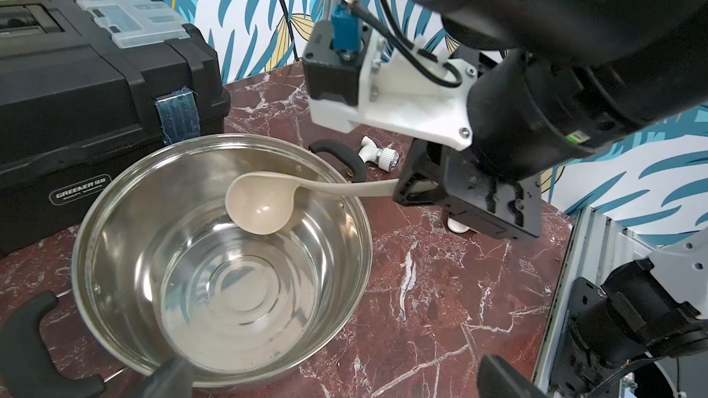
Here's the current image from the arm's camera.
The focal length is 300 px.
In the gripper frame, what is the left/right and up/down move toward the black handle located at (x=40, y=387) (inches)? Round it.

7 inches left / 3 inches down

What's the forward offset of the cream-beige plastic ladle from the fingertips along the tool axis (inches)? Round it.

around 11 inches

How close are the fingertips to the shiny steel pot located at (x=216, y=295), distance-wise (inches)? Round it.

around 12 inches

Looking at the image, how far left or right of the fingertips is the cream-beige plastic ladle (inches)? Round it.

4 inches left

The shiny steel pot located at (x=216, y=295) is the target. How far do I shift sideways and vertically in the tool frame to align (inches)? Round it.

6 inches left / 7 inches down

